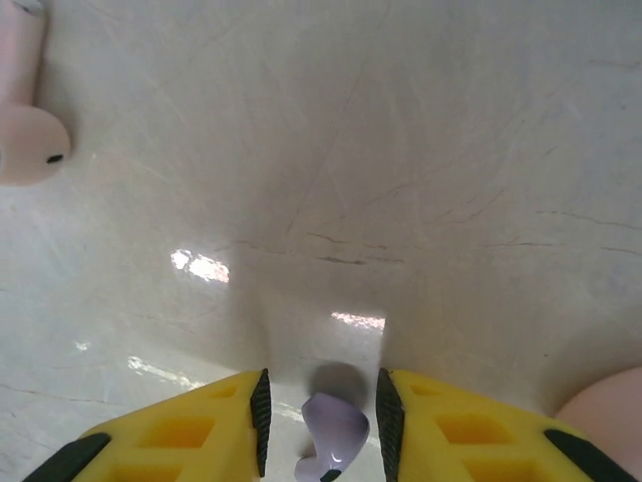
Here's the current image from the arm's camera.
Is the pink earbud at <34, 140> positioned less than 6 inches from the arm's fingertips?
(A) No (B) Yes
B
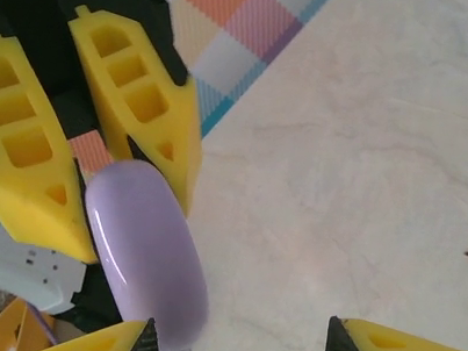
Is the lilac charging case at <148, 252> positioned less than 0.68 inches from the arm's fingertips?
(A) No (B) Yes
A
